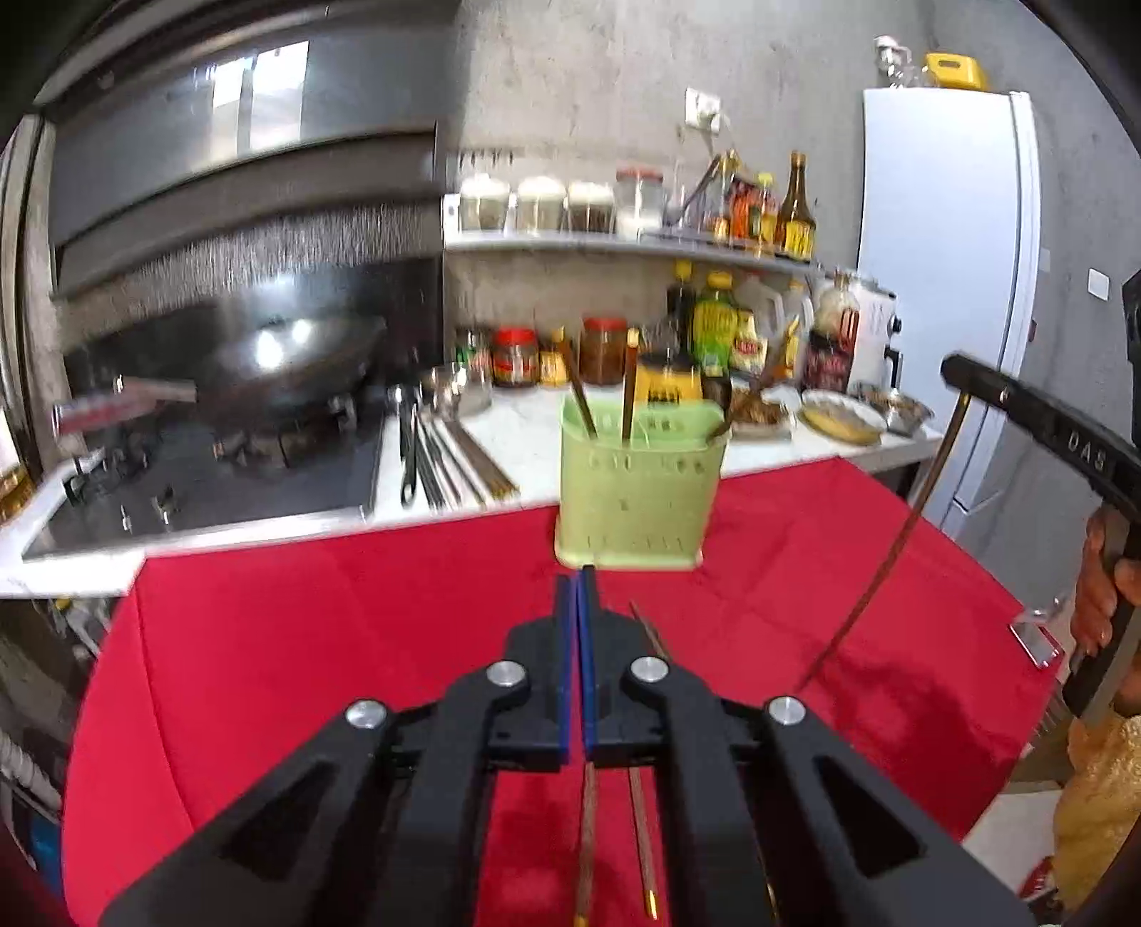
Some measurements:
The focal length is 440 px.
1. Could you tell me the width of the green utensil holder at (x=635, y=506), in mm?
Maybe 132 mm.
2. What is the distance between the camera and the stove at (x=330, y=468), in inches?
20.1 in or so.
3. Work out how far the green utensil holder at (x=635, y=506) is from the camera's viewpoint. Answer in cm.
Depth: 36.6 cm.
